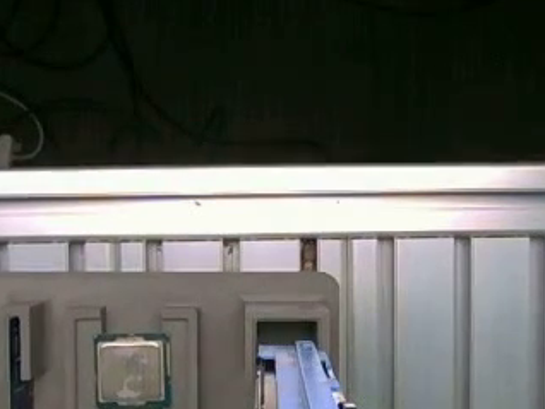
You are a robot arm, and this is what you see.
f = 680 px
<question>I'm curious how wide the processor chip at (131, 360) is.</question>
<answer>3.5 centimetres</answer>
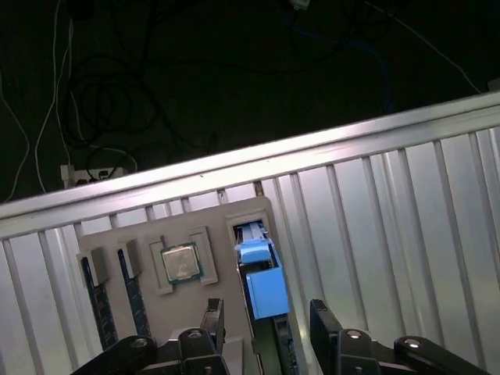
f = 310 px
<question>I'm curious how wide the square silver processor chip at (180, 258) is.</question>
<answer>3.3 centimetres</answer>
